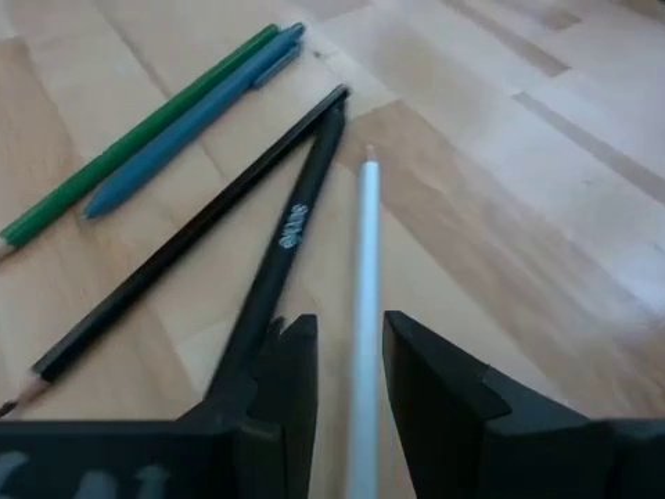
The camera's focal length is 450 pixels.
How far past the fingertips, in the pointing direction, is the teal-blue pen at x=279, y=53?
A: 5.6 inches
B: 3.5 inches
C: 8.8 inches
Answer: A
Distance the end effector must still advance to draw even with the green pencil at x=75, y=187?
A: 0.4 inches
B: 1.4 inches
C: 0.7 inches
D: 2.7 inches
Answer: D
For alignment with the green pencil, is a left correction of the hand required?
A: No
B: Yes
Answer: B
